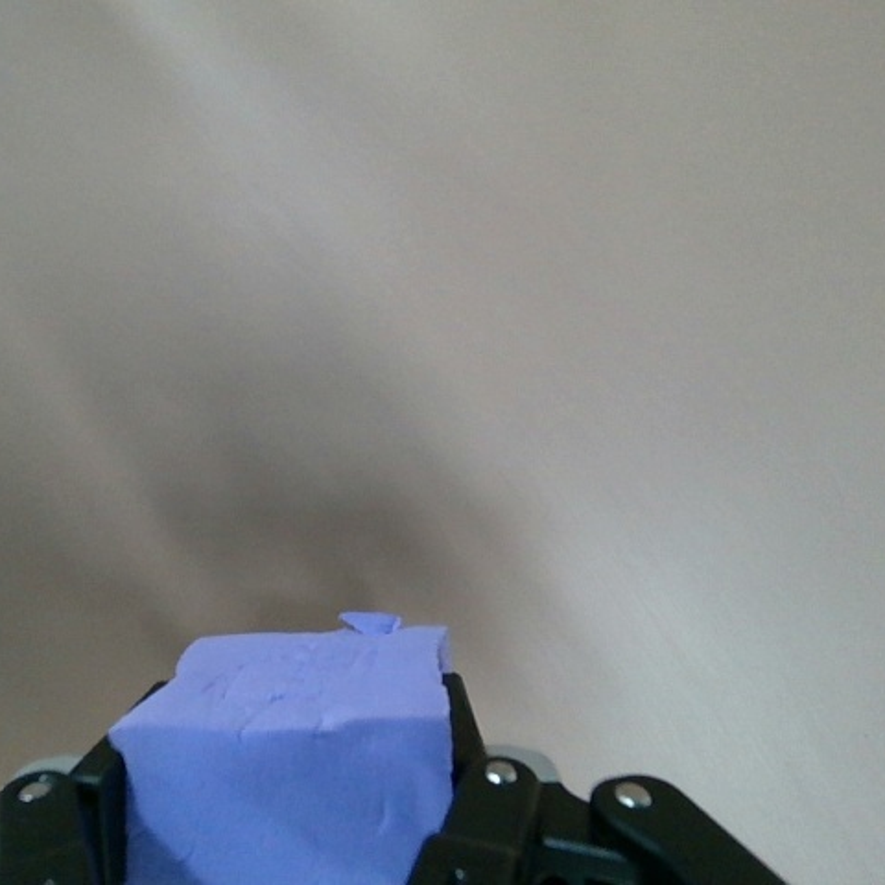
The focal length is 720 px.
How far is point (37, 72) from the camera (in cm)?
31.3
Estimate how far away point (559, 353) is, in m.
0.251
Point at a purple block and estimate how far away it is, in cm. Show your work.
Position in the image: (288, 760)
Opposite edges: (118, 748), (450, 748)
Apparent size = 450 - 118 = 332 px
True size: about 5.6 cm
Distance = focal length * true size / apparent size = 720 * 5.6 / 332 = 12.1 cm
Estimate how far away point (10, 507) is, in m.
0.284
